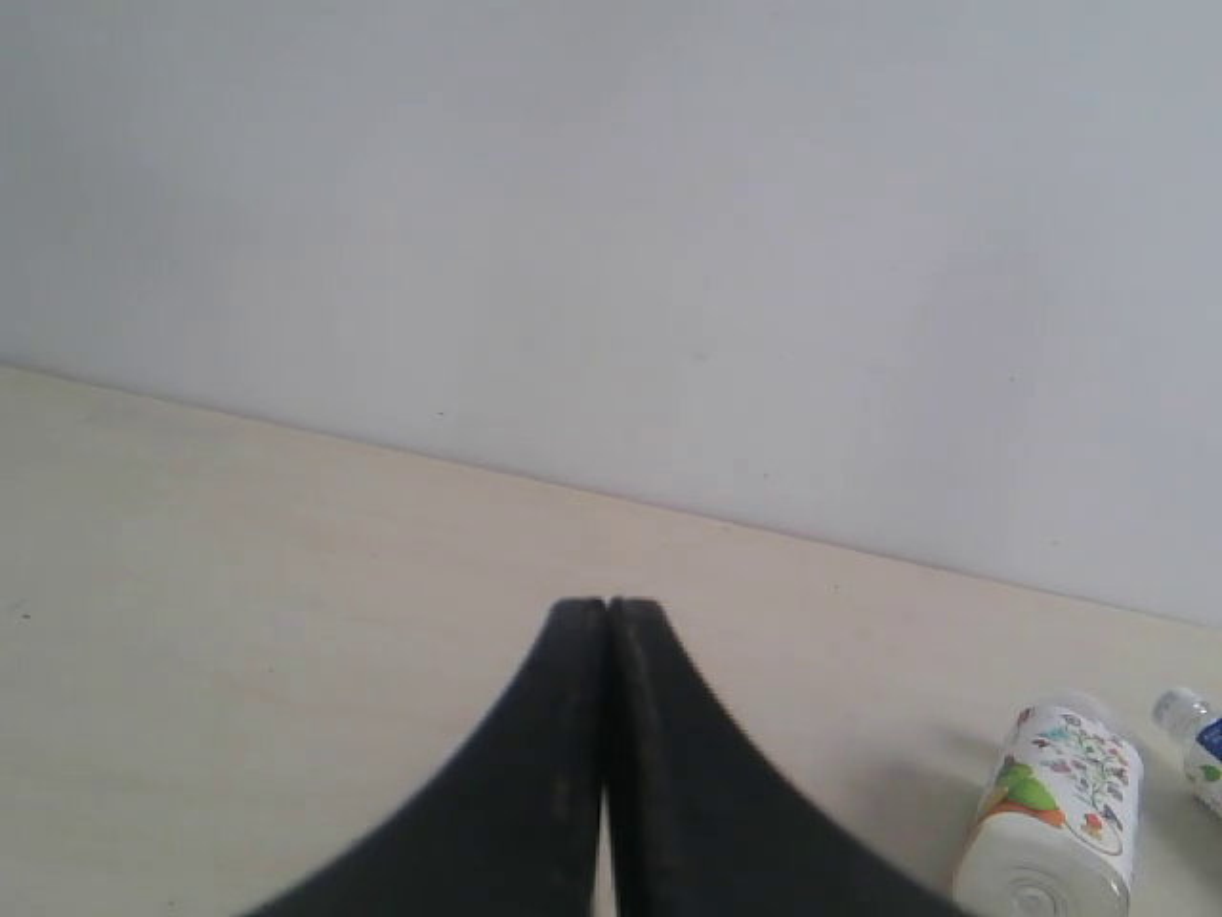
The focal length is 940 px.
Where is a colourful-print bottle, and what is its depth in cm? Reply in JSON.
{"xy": [1051, 845], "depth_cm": 38.2}
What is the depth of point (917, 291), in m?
0.65
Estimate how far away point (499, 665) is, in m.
0.48
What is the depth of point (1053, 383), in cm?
67.9
